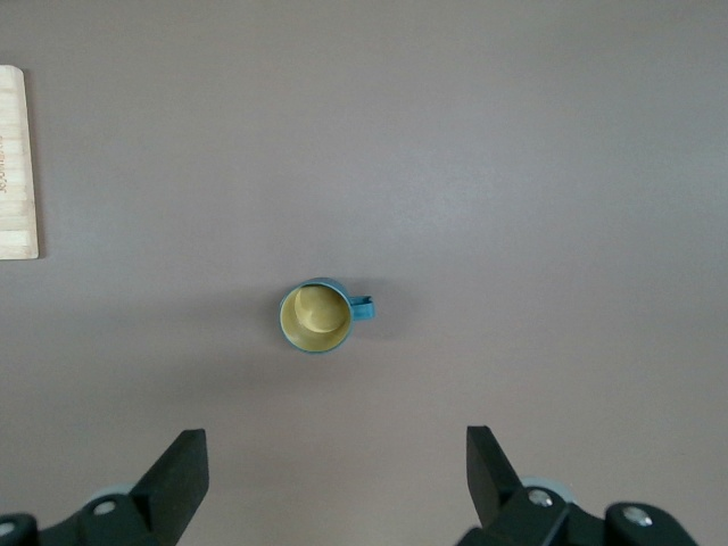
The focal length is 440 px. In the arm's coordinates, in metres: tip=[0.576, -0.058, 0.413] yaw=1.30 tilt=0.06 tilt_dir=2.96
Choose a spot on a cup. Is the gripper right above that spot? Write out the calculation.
Cup: at (320, 313)
Going straight down, the gripper lands at: (356, 307)
Error right in the image ≈ -0.049 m
Error up in the image ≈ -0.015 m
Image right, in the arm's axes = (cos(yaw), sin(yaw)) = (cos(1.30), sin(1.30)) = (0.267, 0.964)
Image up, in the arm's axes = (-sin(yaw), cos(yaw)) = (-0.964, 0.267)
Move = error right × image right + error up × image up = -0.049 × (0.267, 0.964) + (-0.015) × (-0.964, 0.267) = (0.001, -0.051) m
Goal = tip + move = (0.576, -0.058) + (0.001, -0.051) = (0.577, -0.109) m
Distance to move = √(0.001² + (-0.051)²) = 0.051 m
Lined up (within 0.02 m)? 0.051 ≥ 0.02, so no
